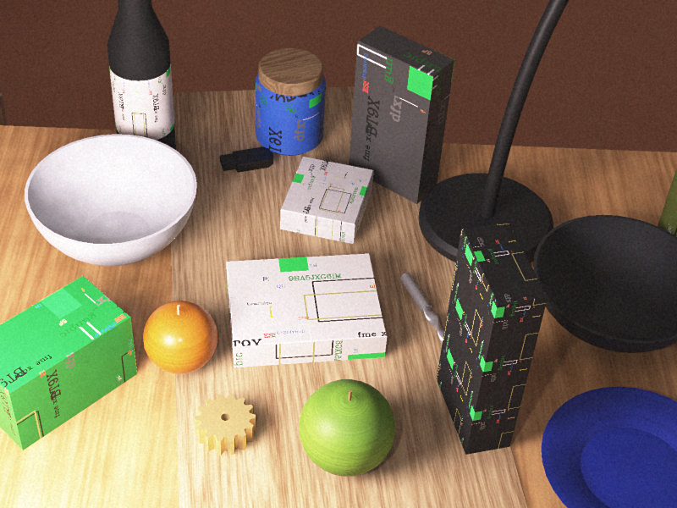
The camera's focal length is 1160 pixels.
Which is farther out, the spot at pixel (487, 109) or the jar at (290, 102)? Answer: The spot at pixel (487, 109).
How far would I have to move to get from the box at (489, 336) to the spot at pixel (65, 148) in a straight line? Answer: 489 millimetres.
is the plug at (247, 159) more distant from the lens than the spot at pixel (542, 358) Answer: Yes.
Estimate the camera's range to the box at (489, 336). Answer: 862 millimetres.
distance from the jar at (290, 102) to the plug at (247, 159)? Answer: 79 millimetres.
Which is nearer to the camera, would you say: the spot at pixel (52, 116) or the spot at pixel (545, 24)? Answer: The spot at pixel (545, 24).
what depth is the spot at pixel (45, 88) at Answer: 2610 millimetres.
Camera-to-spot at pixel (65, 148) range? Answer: 1126 millimetres.
